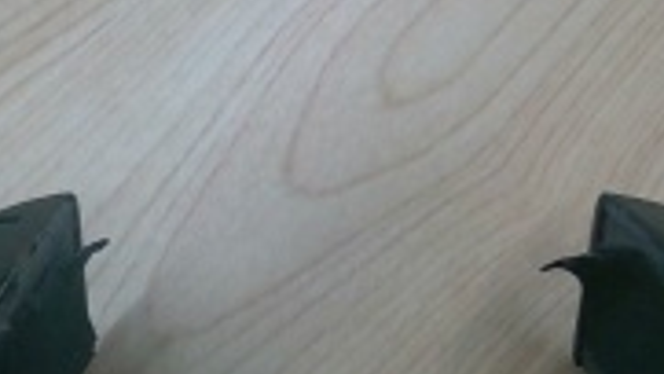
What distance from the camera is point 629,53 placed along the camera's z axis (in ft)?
0.452

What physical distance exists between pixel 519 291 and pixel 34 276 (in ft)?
0.229

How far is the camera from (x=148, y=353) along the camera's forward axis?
0.109m

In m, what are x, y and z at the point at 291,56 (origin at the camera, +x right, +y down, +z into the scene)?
(-0.007, -0.021, 0.132)

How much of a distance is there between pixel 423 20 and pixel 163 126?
0.155 feet

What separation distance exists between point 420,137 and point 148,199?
1.69 inches

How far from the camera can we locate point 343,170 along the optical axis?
0.403 ft

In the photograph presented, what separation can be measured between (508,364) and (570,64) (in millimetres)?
52

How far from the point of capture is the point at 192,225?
0.118m

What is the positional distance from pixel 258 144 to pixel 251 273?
0.068 feet

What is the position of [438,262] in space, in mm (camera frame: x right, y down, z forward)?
(15, 11, 118)

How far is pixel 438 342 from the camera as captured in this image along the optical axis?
0.372ft

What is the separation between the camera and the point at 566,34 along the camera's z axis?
13.9 centimetres

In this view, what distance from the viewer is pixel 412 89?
0.131 meters

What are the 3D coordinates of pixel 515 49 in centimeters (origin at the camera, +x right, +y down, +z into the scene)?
(3.0, -2.2, 13.6)

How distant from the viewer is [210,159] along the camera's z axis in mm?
122

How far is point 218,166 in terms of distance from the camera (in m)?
0.122

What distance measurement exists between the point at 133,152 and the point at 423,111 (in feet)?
0.150
